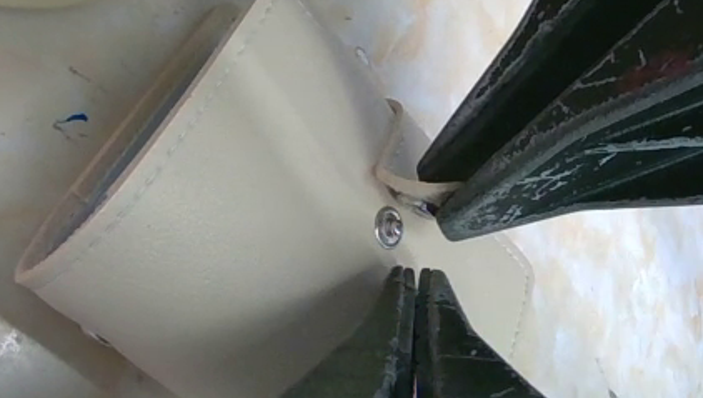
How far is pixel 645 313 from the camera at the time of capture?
0.299 metres

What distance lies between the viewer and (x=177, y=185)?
115 mm

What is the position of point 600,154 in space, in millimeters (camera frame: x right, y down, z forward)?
(45, -8, 128)

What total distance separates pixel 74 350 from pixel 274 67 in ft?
0.195

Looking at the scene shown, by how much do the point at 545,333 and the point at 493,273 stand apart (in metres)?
0.074

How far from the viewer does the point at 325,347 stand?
13.6 cm

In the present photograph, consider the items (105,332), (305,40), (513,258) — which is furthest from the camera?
(513,258)

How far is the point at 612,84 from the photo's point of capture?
0.108 metres

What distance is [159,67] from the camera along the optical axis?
0.148 m

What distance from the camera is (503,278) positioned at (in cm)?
17.9

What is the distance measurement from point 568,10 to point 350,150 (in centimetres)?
4.9

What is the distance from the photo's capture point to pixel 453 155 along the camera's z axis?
0.139 meters

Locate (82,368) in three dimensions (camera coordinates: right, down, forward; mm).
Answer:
(-46, 29, 127)

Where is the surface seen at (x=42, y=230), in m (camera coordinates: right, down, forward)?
(-0.051, 0.005, 0.124)

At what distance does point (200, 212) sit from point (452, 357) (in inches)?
1.88

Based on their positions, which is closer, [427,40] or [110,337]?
[110,337]

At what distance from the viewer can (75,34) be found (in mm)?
137

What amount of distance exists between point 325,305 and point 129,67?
60 mm

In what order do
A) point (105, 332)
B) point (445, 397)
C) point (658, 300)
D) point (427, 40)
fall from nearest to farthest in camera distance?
point (445, 397), point (105, 332), point (427, 40), point (658, 300)

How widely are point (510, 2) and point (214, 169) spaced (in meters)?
0.175

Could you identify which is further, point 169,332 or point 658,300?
point 658,300

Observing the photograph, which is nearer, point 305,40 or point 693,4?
point 693,4

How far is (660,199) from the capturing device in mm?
137
